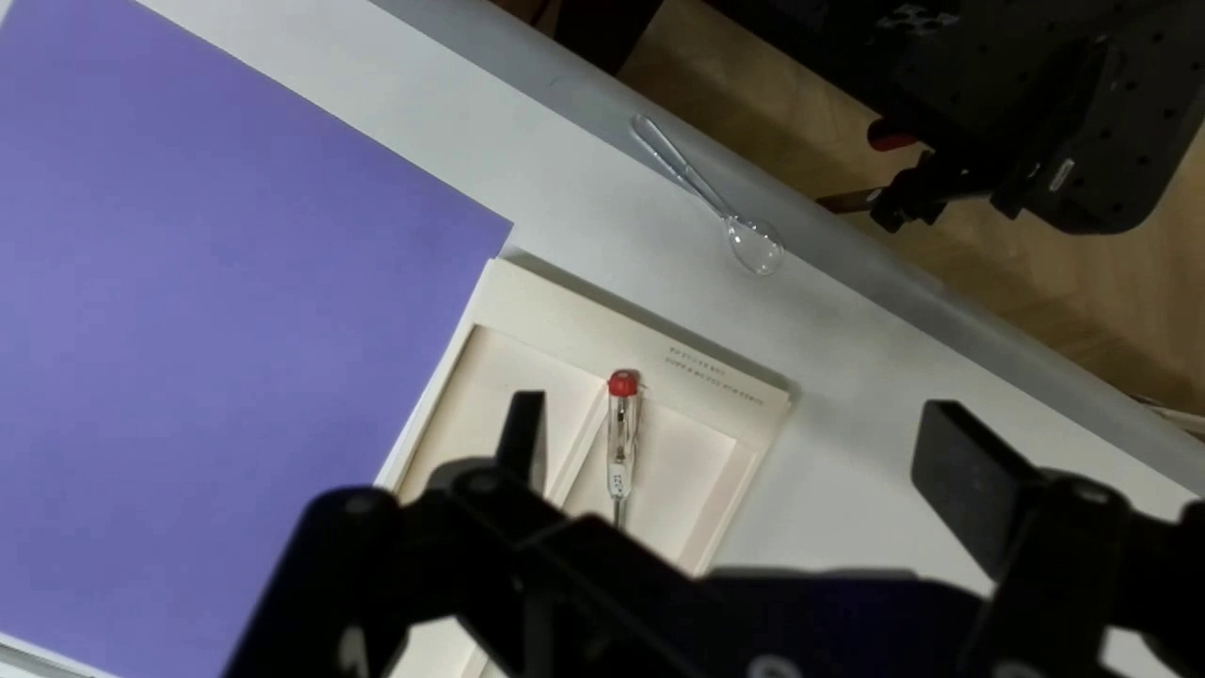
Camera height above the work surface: 38.9 centimetres
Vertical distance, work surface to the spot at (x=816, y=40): 2.7 centimetres
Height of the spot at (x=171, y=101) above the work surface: 0.0 centimetres
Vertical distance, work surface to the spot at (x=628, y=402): 3.7 centimetres
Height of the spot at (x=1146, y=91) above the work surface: 4.2 centimetres
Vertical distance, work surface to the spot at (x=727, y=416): 2.4 centimetres
